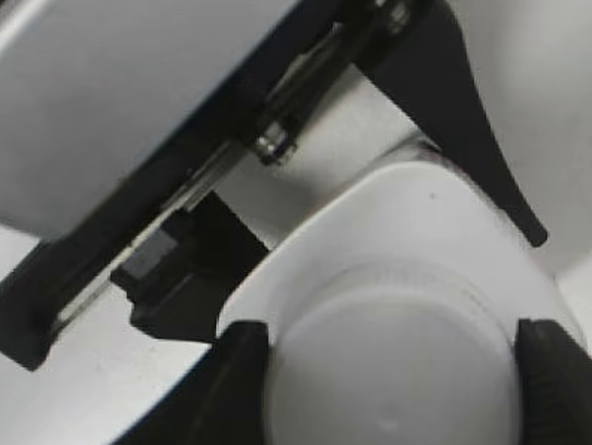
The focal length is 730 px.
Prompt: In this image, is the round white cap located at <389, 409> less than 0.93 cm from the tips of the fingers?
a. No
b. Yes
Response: a. No

